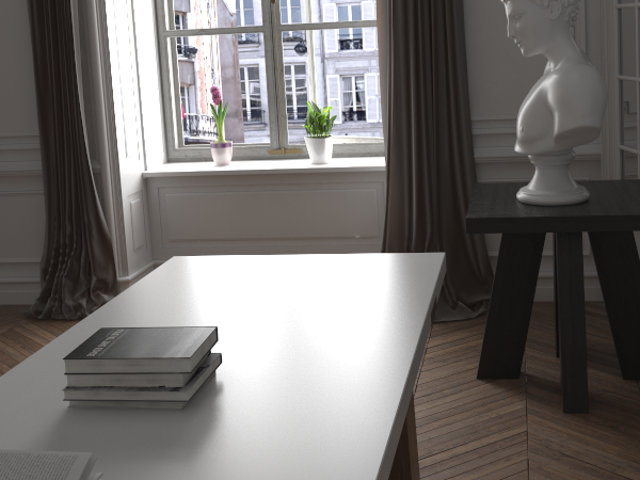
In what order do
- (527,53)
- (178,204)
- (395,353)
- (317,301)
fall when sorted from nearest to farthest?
(395,353), (317,301), (527,53), (178,204)

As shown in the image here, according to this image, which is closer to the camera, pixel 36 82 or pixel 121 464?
pixel 121 464

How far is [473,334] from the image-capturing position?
4.49 metres

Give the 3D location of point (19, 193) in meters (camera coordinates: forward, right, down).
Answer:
(5.40, -1.68, -0.27)

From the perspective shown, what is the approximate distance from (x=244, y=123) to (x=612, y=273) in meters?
5.38

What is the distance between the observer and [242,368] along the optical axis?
2097 mm

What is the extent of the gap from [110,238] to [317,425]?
367 cm

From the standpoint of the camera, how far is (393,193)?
192 inches

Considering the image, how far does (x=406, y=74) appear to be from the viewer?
183 inches

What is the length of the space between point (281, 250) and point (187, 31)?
1446 mm

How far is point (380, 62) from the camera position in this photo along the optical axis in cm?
473

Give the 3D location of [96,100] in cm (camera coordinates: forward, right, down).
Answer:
(514, -121, -76)

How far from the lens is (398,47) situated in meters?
4.69

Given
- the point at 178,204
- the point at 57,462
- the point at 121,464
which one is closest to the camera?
the point at 57,462

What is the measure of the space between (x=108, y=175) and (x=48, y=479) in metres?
3.90

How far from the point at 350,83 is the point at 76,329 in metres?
6.28

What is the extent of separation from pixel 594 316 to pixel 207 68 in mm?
4955

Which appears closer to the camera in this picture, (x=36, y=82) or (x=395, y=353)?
(x=395, y=353)

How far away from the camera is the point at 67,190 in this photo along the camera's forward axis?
522 cm

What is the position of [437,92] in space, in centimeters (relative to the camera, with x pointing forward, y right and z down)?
(465, 59, -74)

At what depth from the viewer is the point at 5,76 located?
527 centimetres

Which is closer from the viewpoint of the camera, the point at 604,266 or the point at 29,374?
the point at 29,374

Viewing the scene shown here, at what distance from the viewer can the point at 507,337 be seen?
153 inches
